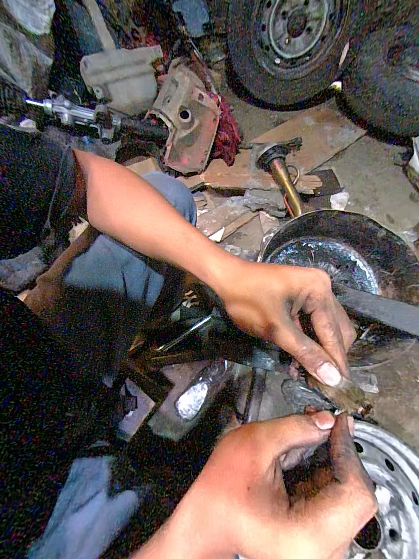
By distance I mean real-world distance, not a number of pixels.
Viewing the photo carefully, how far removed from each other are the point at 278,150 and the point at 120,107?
55.9cm

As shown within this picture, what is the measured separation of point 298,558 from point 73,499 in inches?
12.67

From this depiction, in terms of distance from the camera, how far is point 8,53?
1.906 ft

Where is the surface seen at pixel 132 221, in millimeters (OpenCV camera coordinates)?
(-91, -71, 271)

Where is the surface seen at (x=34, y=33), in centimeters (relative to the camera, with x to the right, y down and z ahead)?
(-47.7, -67.7, 58.7)

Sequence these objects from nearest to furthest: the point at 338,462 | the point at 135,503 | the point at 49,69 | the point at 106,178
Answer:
the point at 338,462 < the point at 106,178 < the point at 135,503 < the point at 49,69

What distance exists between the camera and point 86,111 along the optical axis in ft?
2.30

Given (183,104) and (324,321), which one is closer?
(324,321)

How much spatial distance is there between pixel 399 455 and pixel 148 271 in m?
0.66

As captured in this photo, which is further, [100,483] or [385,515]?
[385,515]

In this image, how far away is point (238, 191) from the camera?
81.6 cm

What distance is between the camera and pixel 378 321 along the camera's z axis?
27.8 cm

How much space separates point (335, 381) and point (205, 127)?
88.3 centimetres

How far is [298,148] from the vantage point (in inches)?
36.07

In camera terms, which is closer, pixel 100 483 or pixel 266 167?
pixel 100 483

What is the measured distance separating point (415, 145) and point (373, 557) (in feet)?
3.92

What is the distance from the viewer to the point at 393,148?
3.107 ft

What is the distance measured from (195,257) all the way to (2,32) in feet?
2.76

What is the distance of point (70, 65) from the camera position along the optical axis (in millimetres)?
660

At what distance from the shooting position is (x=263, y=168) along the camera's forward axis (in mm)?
802

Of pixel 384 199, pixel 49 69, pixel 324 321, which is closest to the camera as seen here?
pixel 324 321

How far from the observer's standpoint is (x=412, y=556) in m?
0.49

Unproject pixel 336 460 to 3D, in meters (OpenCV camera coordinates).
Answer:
(0.078, 0.110, 0.157)
